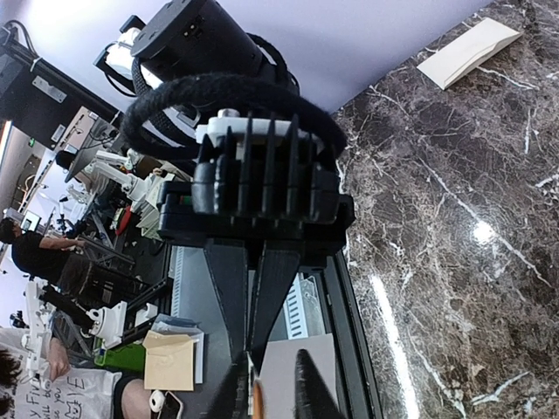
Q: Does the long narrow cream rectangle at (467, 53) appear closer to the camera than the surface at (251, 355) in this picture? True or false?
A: False
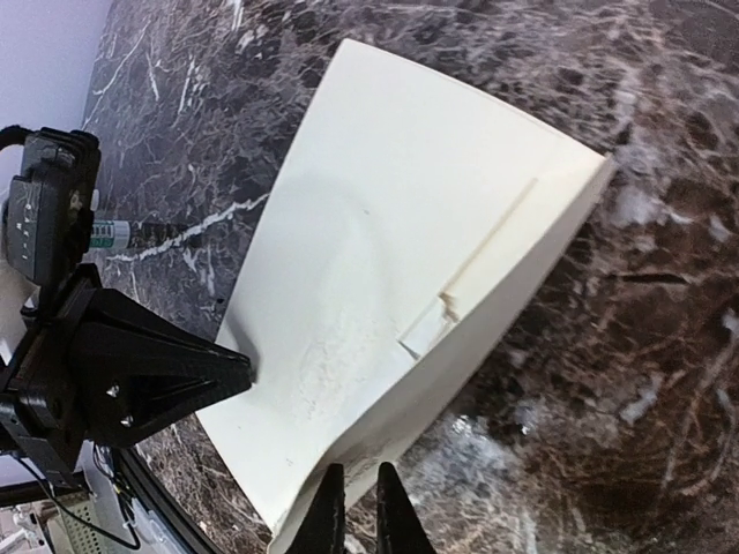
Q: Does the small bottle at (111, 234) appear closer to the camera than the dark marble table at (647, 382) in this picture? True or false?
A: False
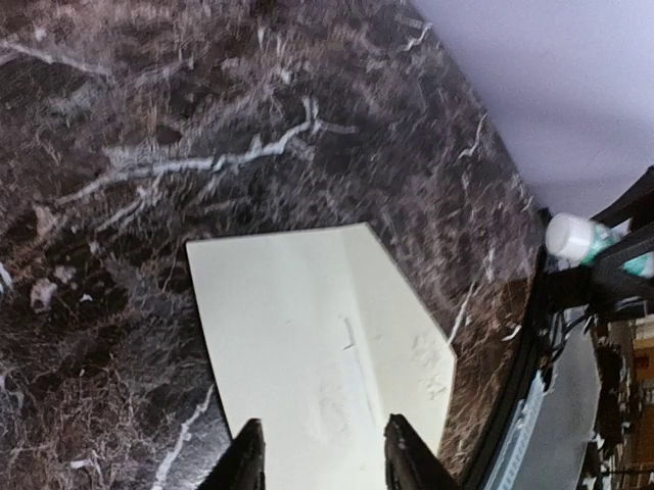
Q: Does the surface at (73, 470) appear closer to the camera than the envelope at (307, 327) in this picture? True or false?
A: True
